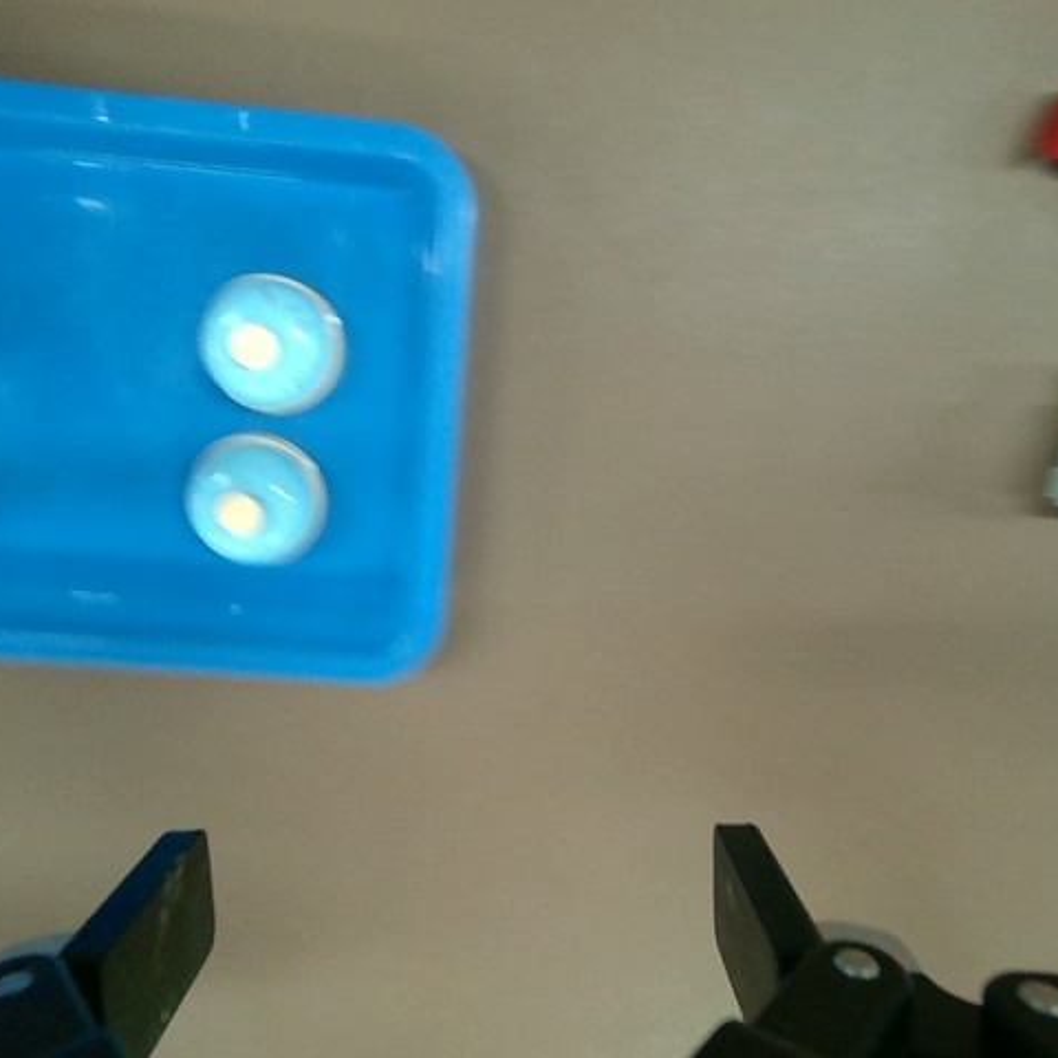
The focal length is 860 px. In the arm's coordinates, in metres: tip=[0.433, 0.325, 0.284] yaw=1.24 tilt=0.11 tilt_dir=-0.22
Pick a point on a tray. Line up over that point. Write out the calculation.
Tray: pixel (80, 219)
Spot straight below the gripper: (484, 522)
Error right in the picture: about -0.186 m
Error up in the picture: about 0.153 m
Picture right, in the arm's axes = (cos(yaw), sin(yaw)) = (cos(1.24), sin(1.24)) = (0.325, 0.946)
Picture up, in the arm's axes = (-sin(yaw), cos(yaw)) = (-0.946, 0.325)
Move = error right * picture right + error up * picture up = -0.186 * (0.325, 0.946) + 0.153 * (-0.946, 0.325) = (-0.205, -0.126) m
New position = tip + move = (0.433, 0.325) + (-0.205, -0.126) = (0.228, 0.199) m
Length of the move = sqrt((-0.205)^2 + (-0.126)^2) = 0.241 m
Lined up already (within 0.02 m)? 0.241 >= 0.02, so no
